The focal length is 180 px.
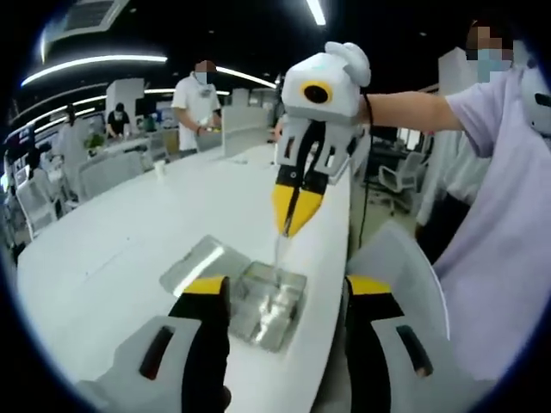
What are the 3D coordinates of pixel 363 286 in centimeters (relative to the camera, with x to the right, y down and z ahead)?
(4.6, 4.9, 8.9)

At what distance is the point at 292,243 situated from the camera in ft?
1.61

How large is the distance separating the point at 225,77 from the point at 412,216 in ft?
18.76

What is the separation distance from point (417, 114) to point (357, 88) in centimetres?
18.4

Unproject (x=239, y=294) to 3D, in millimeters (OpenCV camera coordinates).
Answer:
(-78, 168, 292)

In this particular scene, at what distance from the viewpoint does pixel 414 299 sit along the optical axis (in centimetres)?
19.8

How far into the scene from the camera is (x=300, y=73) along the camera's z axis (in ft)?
0.43

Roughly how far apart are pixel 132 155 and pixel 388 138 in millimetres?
3883

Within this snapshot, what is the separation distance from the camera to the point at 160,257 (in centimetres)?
38.2

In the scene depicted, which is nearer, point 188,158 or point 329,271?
point 329,271

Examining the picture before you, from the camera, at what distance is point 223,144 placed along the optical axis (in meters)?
1.16

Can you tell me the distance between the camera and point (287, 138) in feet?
0.62

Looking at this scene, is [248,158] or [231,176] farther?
[248,158]

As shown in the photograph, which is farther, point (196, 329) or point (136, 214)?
point (136, 214)

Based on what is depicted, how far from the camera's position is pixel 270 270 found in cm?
34.3

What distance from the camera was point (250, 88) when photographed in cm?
468.7

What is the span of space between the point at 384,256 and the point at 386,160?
2589 mm

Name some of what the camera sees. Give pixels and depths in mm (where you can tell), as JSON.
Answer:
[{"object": "clear flat lid", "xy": [194, 262]}, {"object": "person", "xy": [508, 215]}, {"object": "divider", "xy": [278, 249]}, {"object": "long white table", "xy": [129, 232], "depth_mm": 437}, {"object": "clear dual guide fixture", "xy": [259, 318]}]
